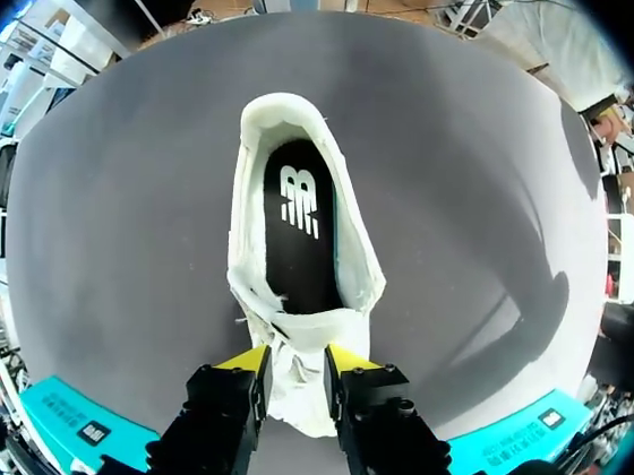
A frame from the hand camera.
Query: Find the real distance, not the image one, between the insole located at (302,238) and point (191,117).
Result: 20.4 centimeters
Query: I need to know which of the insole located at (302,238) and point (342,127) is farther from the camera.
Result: Point (342,127)
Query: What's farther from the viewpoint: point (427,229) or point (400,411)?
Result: Point (427,229)
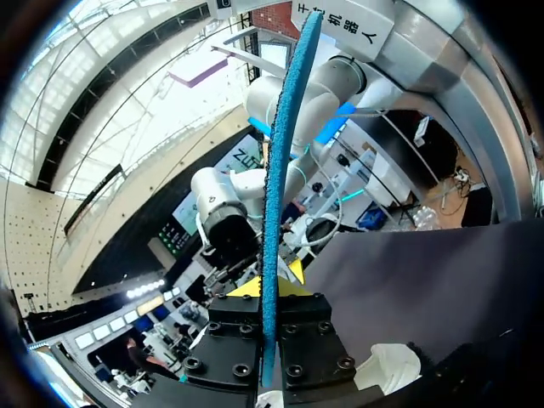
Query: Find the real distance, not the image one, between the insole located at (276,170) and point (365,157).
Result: 263.6 centimeters
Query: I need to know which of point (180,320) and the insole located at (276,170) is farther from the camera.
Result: Point (180,320)
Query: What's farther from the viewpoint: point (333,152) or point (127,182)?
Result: Point (127,182)
